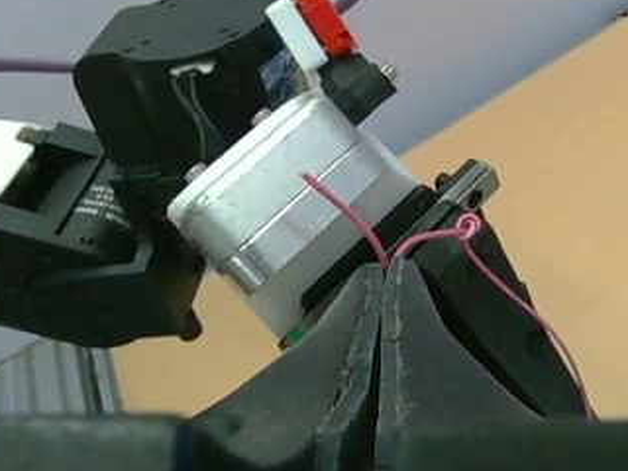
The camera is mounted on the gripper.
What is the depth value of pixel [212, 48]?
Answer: approx. 23.8 centimeters
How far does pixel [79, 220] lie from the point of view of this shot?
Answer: approx. 30.6 centimeters
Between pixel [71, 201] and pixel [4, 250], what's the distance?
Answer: approx. 2.9 centimeters
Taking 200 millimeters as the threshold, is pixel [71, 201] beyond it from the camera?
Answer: yes
